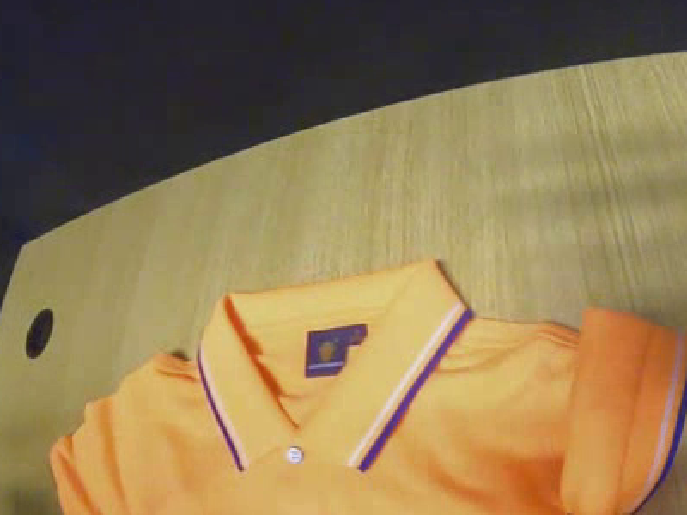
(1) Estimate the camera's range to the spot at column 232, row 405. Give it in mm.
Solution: 301
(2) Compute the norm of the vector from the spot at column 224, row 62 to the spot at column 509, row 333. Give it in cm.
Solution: 27.4
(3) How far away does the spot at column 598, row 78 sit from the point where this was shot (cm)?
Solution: 31.5
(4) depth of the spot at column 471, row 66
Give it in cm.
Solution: 34.5
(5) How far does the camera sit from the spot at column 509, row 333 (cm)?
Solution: 25.2
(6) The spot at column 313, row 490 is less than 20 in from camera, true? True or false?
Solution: True.
